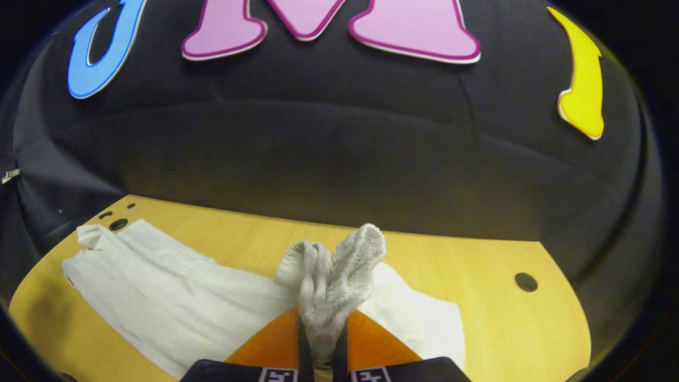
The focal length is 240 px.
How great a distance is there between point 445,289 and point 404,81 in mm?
335

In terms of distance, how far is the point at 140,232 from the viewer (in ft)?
1.034

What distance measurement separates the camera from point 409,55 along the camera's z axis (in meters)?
0.232

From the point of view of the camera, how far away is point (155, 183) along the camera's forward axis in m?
0.387

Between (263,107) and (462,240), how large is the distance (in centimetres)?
44.0

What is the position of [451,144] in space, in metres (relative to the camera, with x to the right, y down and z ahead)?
(0.163, -0.077, 0.303)

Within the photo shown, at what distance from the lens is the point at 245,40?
0.726ft

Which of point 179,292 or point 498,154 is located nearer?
point 179,292

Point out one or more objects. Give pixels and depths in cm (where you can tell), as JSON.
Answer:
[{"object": "legs", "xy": [170, 293], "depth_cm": 22.4}, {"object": "bunched ribbed waistband", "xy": [332, 279]}]

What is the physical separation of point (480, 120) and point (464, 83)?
0.209 feet

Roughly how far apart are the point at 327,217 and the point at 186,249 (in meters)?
0.259

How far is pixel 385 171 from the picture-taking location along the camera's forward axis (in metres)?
0.344

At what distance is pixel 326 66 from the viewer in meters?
0.252

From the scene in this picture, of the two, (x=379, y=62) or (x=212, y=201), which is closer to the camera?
(x=379, y=62)

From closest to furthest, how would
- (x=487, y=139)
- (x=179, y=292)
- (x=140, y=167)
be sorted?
(x=179, y=292) < (x=487, y=139) < (x=140, y=167)

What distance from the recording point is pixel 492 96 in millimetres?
245

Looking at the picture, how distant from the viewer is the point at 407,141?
0.310 meters

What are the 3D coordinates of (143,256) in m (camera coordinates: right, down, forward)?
(-0.321, 0.118, 0.266)
